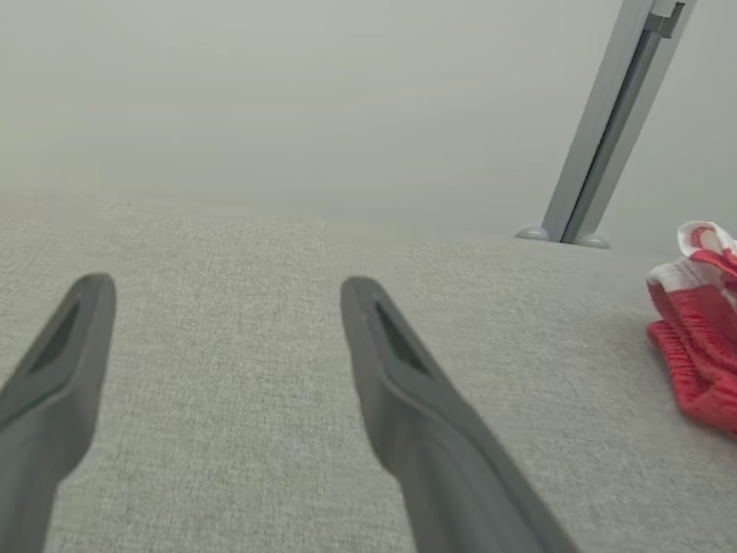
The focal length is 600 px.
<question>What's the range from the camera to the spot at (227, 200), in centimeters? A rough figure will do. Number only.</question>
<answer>73</answer>
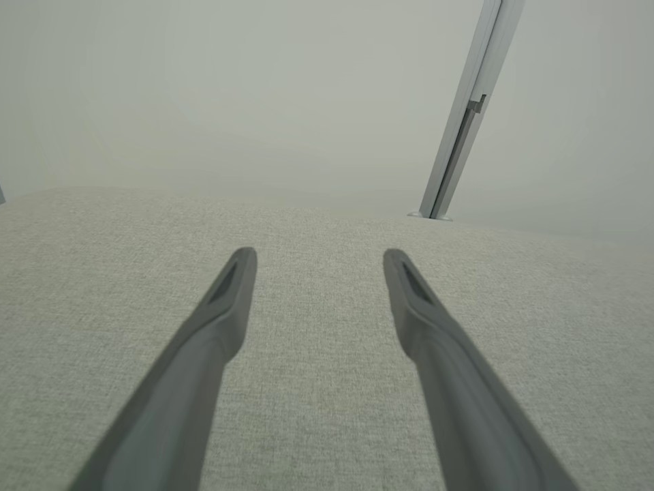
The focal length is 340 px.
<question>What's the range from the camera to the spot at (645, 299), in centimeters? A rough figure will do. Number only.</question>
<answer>33</answer>
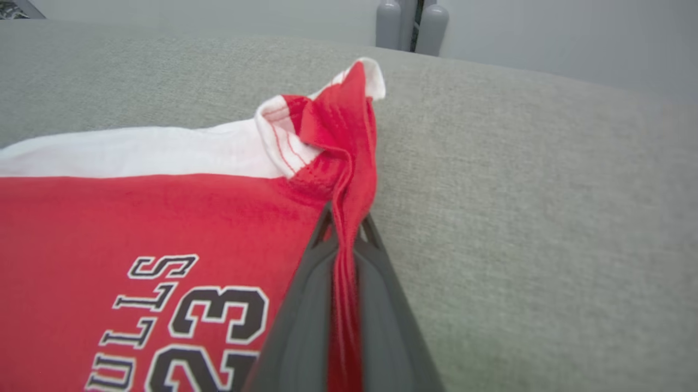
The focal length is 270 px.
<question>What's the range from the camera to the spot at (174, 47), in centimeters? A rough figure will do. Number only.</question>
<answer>21</answer>
